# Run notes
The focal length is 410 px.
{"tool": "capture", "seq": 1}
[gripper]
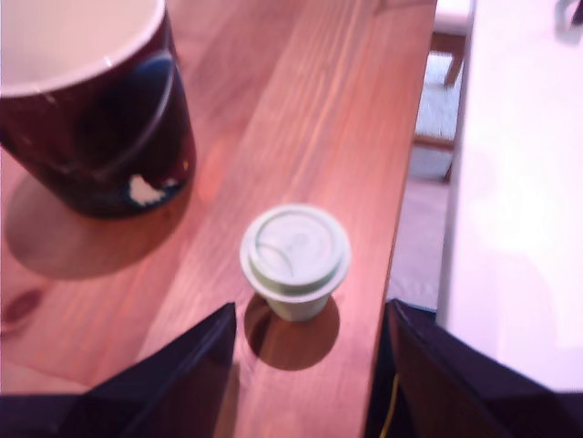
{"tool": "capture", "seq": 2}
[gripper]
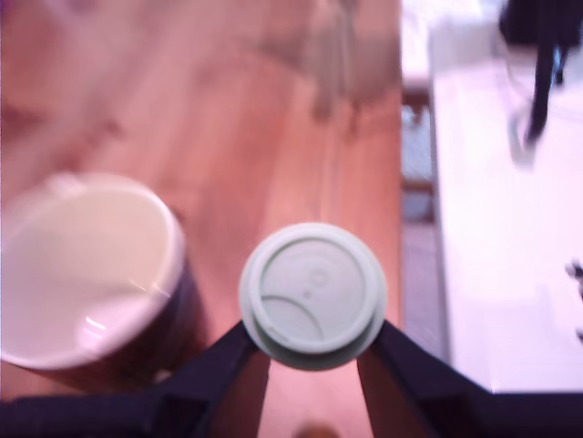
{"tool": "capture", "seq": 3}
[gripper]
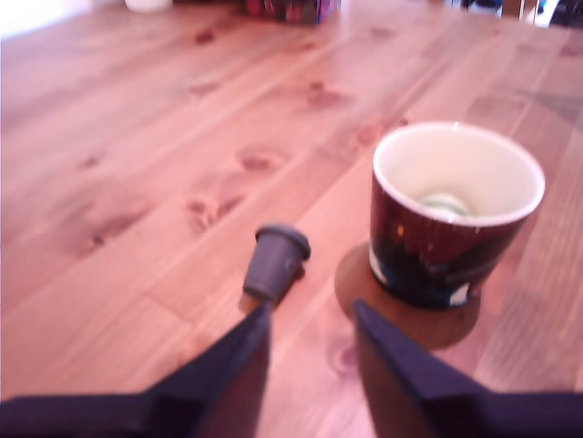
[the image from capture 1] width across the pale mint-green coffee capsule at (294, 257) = 3.6 cm
